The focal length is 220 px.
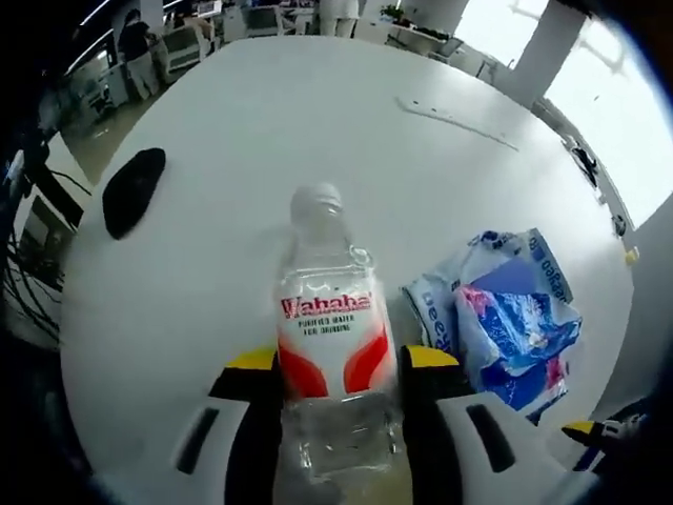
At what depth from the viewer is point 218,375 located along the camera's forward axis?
0.108m

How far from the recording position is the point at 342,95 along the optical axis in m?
0.265

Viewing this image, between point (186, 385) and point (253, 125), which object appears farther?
point (253, 125)

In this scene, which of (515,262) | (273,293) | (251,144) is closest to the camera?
(273,293)

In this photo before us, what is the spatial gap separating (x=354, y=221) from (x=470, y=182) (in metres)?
0.161

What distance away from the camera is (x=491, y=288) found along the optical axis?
149 millimetres

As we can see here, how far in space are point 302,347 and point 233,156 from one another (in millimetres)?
190

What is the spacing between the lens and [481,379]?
8.4 centimetres

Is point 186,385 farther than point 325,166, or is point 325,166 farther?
point 325,166

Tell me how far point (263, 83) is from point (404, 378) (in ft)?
1.307

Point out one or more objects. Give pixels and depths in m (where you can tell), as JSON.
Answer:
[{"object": "clear plastic water bottle", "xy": [331, 347]}, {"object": "crumpled blue plastic bag", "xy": [505, 326], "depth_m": 0.114}, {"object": "thin white strip", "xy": [457, 110], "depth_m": 0.325}]

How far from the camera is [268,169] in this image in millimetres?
182

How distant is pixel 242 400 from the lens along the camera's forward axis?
62mm

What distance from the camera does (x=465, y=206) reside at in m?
0.201

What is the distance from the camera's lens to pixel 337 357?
77 millimetres

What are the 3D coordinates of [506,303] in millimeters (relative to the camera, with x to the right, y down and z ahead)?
(129, 42, 137)

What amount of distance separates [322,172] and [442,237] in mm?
120

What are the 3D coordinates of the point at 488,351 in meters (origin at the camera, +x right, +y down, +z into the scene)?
(0.073, 0.051, 0.085)
